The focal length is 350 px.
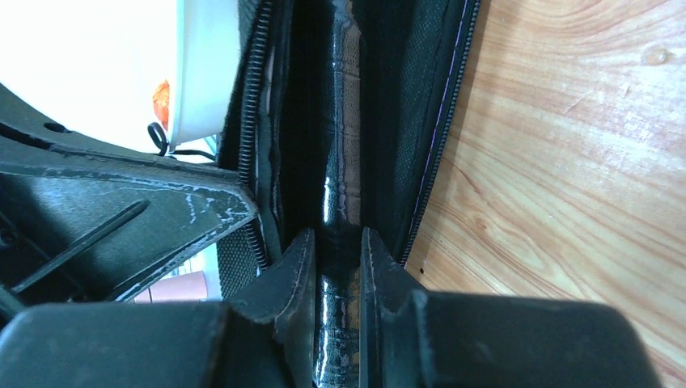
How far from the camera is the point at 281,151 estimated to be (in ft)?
0.417

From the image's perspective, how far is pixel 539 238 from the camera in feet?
0.407

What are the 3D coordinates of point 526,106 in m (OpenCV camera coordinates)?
(0.066, -0.030, 0.121)

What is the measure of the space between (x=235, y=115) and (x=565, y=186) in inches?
4.42

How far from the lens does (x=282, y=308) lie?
67 millimetres

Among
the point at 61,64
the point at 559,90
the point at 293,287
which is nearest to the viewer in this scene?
the point at 293,287

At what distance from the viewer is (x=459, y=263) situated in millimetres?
157

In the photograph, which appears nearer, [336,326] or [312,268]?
[312,268]

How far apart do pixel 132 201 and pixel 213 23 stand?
18.4 cm

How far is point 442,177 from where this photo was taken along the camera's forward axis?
0.519 feet

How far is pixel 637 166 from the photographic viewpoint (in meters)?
0.097

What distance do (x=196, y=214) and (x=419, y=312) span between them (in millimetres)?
101

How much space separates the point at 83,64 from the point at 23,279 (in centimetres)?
53.3

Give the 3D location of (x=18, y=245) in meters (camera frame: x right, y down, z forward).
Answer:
(-0.109, 0.018, 0.116)

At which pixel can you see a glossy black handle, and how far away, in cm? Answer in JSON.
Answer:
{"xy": [340, 186], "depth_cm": 13.0}

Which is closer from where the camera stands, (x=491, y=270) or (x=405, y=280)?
(x=405, y=280)

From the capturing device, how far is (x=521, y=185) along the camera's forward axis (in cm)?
12.7

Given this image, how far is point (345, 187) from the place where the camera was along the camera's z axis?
5.15 inches
